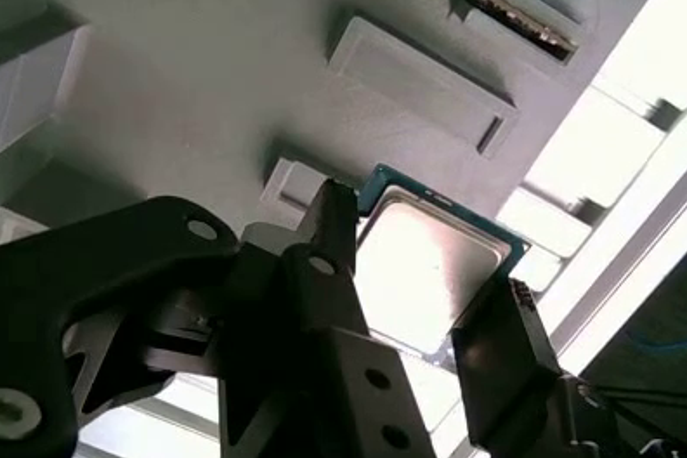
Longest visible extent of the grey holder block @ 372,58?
0.06 m.
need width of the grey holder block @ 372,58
0.02 m.
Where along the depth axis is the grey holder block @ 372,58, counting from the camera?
0.20 m.
